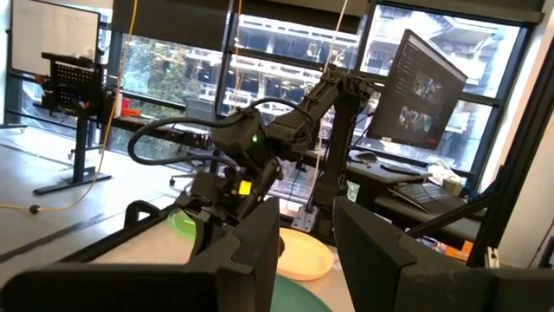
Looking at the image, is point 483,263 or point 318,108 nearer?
point 318,108

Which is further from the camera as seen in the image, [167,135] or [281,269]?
[167,135]

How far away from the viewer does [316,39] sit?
122.47 inches

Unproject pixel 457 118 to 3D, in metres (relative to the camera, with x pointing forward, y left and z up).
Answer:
(3.039, -1.946, 0.443)

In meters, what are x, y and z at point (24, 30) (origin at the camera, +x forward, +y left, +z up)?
(3.275, 3.004, 1.508)

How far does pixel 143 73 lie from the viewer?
339.0cm

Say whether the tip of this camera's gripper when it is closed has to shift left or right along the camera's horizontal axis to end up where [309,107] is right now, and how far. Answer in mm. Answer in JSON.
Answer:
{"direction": "right", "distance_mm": 45}

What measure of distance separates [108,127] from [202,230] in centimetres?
210.8

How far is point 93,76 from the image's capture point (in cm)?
201.8

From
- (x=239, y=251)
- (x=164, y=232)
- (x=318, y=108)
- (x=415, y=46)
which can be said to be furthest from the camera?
(x=415, y=46)

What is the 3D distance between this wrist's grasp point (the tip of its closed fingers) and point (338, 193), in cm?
59.6

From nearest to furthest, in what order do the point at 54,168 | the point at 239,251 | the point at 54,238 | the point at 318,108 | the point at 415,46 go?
1. the point at 239,251
2. the point at 318,108
3. the point at 415,46
4. the point at 54,238
5. the point at 54,168

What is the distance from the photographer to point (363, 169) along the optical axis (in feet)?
3.520

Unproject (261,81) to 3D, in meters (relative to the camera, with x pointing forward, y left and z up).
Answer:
(3.275, 0.207, 0.898)

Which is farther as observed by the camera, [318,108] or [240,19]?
[240,19]

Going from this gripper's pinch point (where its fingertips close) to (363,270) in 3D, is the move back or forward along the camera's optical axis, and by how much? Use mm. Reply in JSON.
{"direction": "back", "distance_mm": 32}

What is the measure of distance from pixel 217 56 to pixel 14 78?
8.515 ft

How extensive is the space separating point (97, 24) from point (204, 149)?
2.370 m

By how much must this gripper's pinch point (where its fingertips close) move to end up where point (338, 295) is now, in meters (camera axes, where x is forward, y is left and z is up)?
(0.409, -0.099, -0.236)

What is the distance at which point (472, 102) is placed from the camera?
2.968 metres

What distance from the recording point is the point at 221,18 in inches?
124.77

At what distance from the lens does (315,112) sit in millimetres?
516

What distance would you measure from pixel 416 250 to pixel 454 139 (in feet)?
11.719

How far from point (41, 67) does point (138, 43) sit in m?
1.189

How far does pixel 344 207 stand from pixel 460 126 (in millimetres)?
3557

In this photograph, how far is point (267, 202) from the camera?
98 millimetres

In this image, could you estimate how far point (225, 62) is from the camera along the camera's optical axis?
3269 millimetres
